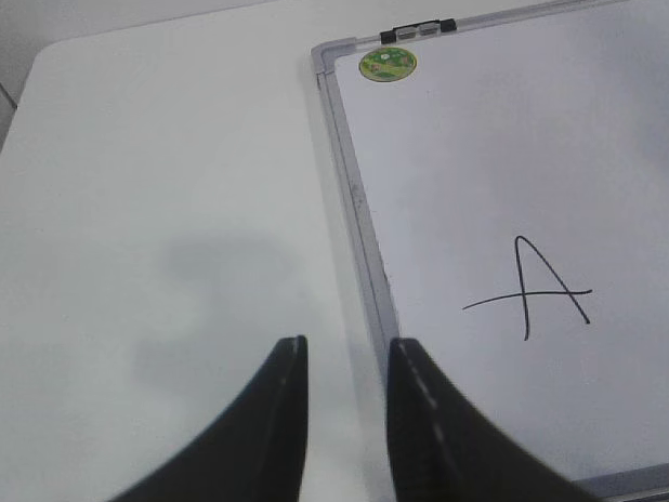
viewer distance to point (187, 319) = 39.9 cm
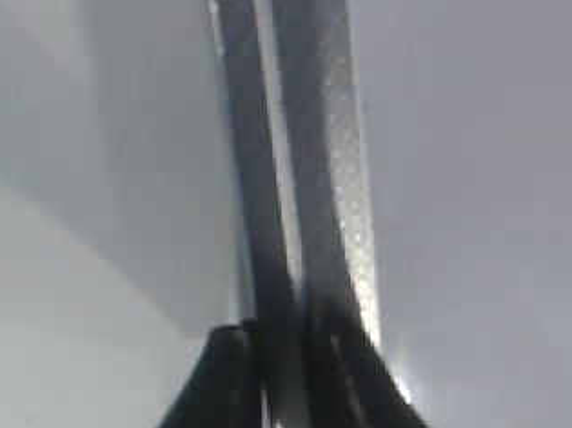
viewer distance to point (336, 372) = 10.3 cm
